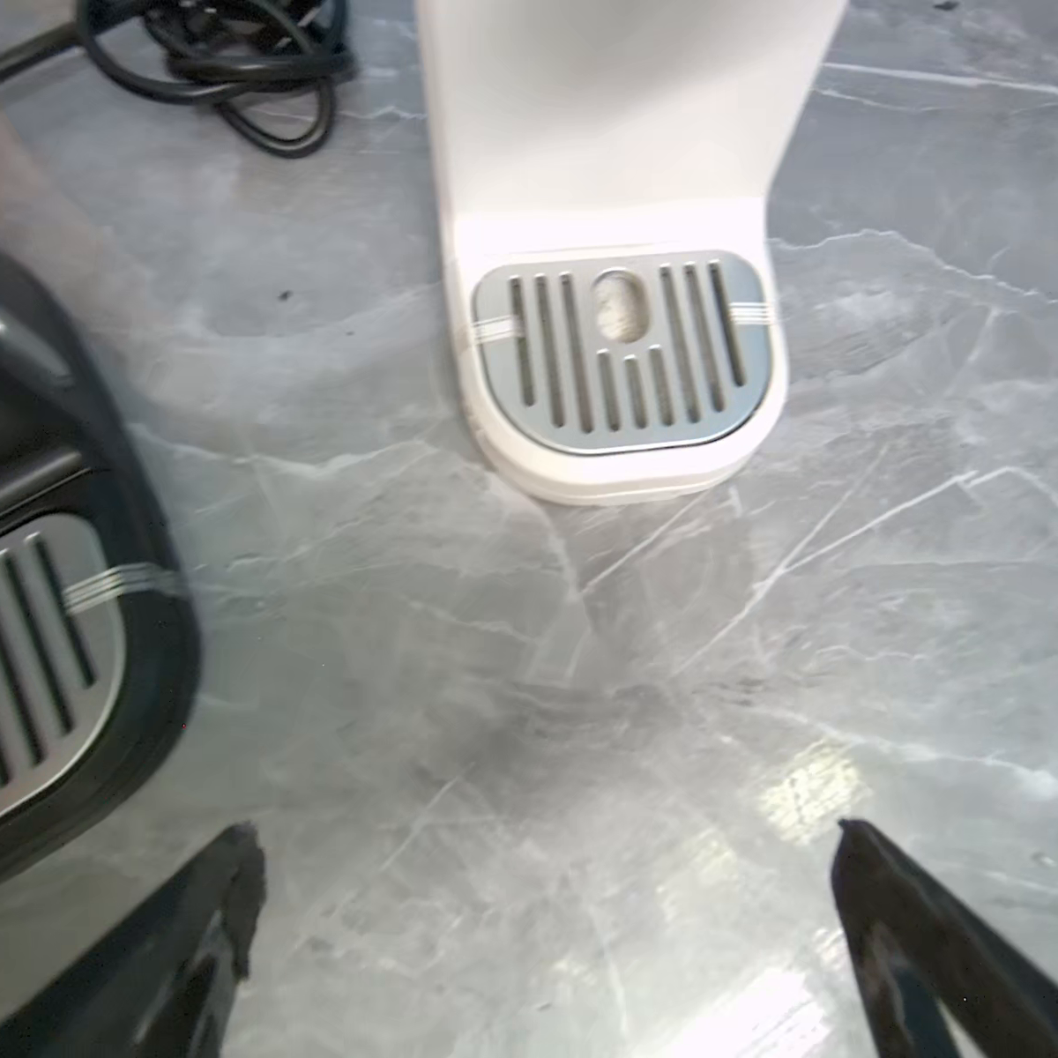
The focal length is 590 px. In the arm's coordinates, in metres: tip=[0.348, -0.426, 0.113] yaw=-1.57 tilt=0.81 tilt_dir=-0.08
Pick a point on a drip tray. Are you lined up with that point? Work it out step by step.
Drip tray: at (623, 354)
Spot straight below the gripper: (527, 800)
Error right in the picture ≈ 0.030 m
Error up in the picture ≈ 0.133 m
Picture right, in the arm's axes = (cos(yaw), sin(yaw)) = (cos(-1.57), sin(-1.57)) = (0.001, -1.000)
Picture up, in the arm's axes = (-sin(yaw), cos(yaw)) = (1.000, 0.001)
Move = error right × picture right + error up × picture up = 0.030 × (0.001, -1.000) + 0.133 × (1.000, 0.001) = (0.133, -0.030) m
New position = tip + move = (0.348, -0.426) + (0.133, -0.030) = (0.481, -0.456) m
Length of the move = √(0.133² + (-0.030)²) = 0.136 m
Lined up (within 0.02 m)? 0.136 ≥ 0.02, so no
